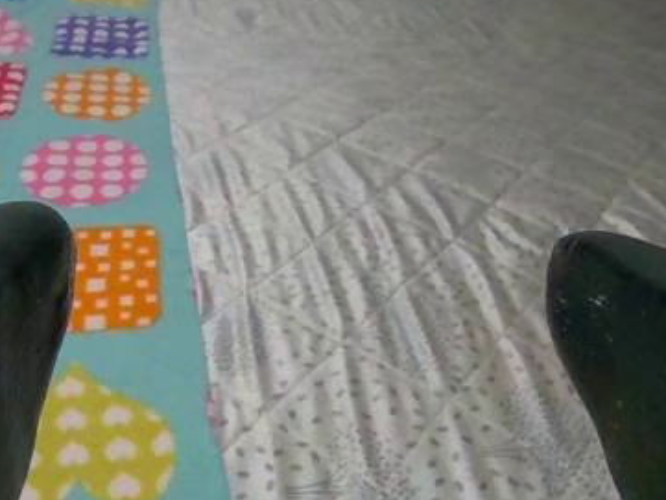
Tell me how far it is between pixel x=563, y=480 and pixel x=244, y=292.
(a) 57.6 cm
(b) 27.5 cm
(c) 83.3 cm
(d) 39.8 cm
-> b
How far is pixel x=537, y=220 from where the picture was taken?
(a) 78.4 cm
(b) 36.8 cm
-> a
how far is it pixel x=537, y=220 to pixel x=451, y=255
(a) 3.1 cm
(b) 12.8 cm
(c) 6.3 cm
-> b
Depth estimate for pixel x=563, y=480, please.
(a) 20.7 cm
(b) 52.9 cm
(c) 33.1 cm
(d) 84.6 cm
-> b
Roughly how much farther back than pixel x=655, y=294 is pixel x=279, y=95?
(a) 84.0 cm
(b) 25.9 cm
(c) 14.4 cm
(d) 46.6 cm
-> a
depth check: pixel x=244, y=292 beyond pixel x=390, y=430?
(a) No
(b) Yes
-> b
